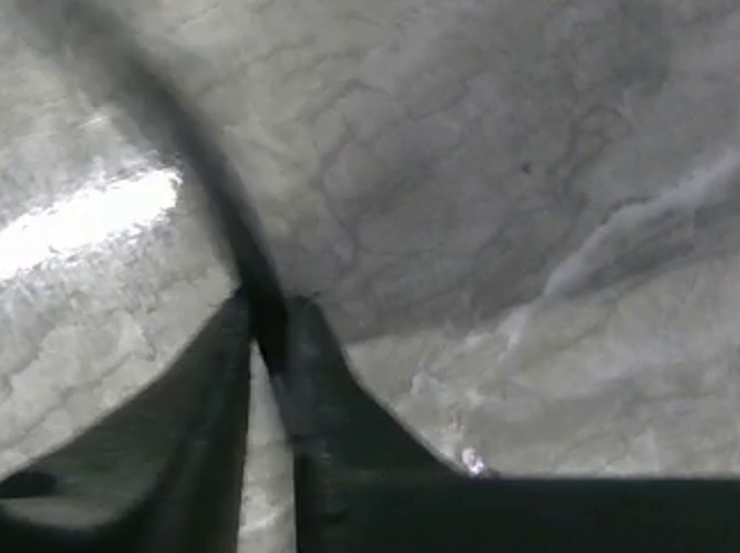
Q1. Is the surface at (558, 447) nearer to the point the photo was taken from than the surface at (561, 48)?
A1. no

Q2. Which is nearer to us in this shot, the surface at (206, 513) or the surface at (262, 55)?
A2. the surface at (206, 513)

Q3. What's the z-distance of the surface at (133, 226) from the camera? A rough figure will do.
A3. roughly 6 inches

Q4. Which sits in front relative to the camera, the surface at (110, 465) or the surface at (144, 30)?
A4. the surface at (110, 465)

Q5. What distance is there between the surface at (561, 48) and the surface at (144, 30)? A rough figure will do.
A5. roughly 2 inches

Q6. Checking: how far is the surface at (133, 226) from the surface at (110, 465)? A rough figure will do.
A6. roughly 3 inches

